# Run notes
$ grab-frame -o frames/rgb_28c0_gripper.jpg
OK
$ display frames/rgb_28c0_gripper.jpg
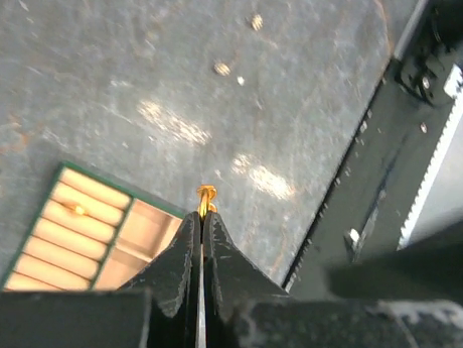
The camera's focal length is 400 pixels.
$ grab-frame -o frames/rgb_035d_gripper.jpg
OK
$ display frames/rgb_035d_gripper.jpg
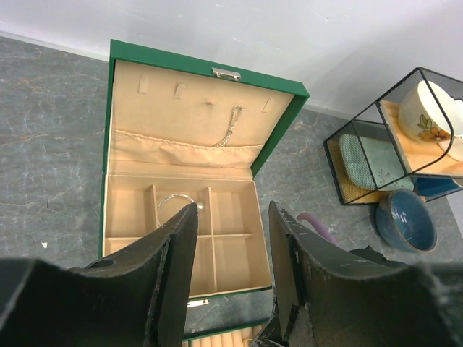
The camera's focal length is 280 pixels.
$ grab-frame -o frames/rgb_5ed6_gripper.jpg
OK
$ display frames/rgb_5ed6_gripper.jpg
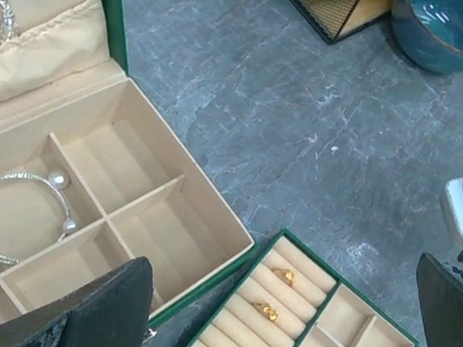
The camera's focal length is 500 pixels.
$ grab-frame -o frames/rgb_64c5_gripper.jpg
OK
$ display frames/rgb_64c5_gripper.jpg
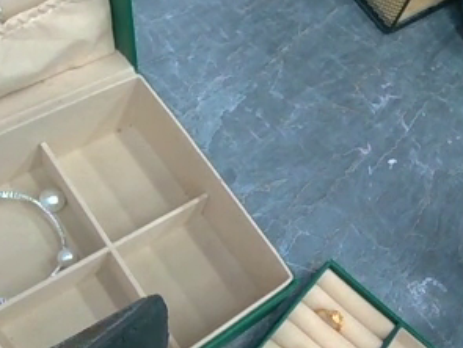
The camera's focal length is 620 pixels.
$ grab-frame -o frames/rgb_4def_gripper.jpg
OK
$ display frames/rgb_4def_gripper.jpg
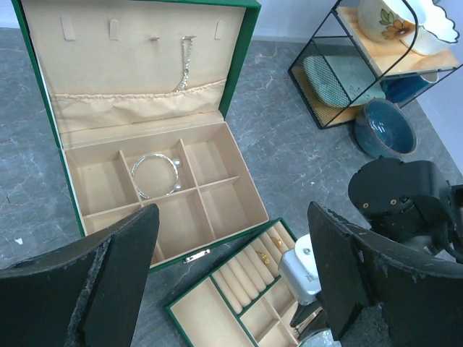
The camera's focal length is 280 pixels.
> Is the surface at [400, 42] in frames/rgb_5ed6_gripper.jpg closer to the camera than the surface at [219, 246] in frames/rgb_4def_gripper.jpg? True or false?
False
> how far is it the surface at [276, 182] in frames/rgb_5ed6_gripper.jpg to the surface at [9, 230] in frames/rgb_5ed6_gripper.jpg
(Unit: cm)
22.4 centimeters
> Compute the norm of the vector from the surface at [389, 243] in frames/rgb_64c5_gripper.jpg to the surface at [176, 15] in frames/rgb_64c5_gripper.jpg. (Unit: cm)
25.0 centimeters
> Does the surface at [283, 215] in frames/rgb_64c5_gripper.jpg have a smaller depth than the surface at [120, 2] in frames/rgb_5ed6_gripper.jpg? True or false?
False
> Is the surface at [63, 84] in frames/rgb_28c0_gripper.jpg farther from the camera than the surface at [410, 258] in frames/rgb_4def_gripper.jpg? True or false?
True
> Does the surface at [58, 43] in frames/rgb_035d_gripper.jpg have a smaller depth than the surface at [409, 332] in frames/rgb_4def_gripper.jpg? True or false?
False
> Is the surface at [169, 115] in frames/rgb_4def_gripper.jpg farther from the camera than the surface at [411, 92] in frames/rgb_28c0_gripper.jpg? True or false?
False
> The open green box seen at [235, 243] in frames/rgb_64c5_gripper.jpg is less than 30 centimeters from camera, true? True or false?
False
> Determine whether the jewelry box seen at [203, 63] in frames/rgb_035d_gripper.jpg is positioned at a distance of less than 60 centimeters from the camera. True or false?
True
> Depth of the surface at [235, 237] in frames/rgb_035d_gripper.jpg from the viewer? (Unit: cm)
45.5 centimeters
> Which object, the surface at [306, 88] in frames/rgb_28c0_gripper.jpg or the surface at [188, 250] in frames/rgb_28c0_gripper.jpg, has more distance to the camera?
The surface at [306, 88] in frames/rgb_28c0_gripper.jpg
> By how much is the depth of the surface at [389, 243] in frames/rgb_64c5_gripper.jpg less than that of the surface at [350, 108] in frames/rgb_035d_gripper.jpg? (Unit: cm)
30.1 centimeters
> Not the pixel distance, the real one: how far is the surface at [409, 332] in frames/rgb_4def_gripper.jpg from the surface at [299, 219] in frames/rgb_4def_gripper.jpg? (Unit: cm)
43.4 centimeters
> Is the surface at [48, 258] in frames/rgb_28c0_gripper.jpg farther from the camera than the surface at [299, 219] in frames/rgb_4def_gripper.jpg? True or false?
False
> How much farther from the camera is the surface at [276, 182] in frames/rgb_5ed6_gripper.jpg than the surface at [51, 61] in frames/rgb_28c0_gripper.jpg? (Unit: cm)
13.1 centimeters
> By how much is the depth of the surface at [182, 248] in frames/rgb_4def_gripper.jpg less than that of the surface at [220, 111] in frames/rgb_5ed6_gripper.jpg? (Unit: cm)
9.5 centimeters
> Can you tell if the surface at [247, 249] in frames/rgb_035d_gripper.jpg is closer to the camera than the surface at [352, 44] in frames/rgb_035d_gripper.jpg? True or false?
True
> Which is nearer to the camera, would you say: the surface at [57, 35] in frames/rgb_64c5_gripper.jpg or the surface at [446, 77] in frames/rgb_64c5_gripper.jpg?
The surface at [57, 35] in frames/rgb_64c5_gripper.jpg
